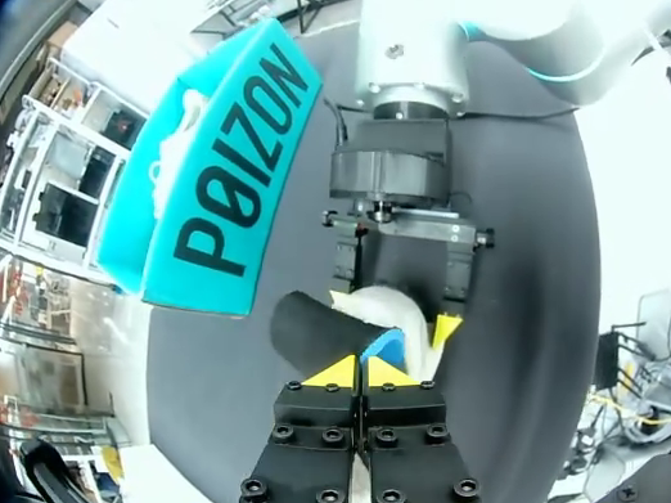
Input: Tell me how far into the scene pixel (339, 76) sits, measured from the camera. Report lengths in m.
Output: 0.393
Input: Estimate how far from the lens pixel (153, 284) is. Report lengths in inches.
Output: 8.6
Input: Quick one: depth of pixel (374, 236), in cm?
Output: 29.1
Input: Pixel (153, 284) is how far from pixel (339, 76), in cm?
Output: 41.1
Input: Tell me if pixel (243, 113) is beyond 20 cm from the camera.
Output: Yes.
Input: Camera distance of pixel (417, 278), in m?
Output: 0.259
